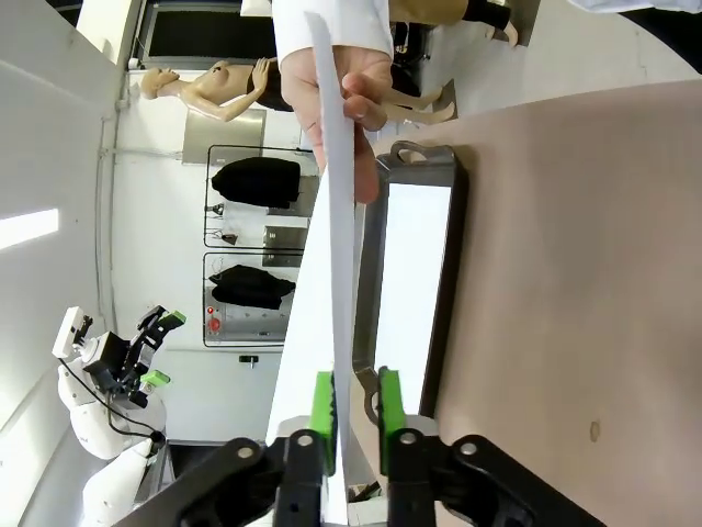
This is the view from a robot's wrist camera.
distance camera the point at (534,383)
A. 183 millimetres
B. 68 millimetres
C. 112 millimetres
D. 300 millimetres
D
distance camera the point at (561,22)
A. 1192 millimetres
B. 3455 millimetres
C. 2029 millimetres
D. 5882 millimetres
A
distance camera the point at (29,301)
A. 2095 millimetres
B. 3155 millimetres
A
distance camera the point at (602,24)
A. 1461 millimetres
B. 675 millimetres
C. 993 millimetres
C
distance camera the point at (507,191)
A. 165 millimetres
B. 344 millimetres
B
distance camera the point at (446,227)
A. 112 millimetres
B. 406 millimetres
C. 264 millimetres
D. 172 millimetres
B
